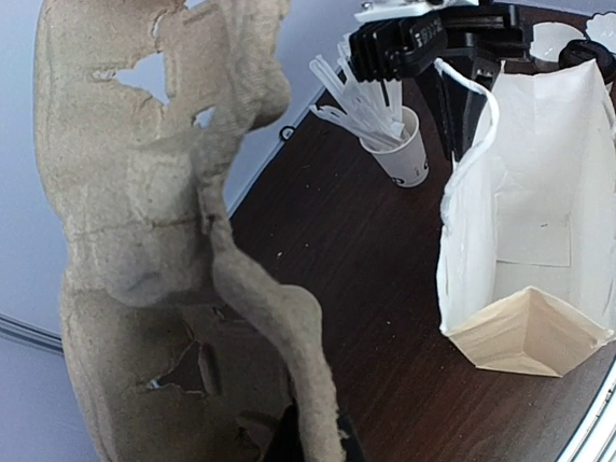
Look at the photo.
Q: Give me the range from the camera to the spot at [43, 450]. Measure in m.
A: Around 0.354 m.
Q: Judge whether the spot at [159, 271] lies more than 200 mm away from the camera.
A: no
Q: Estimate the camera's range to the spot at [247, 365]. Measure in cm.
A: 10.7 cm from the camera.
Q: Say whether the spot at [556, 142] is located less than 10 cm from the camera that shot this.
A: no
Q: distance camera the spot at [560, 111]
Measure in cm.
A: That's 25.2 cm.
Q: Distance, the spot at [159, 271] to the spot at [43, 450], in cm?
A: Somewhere around 52.6 cm.
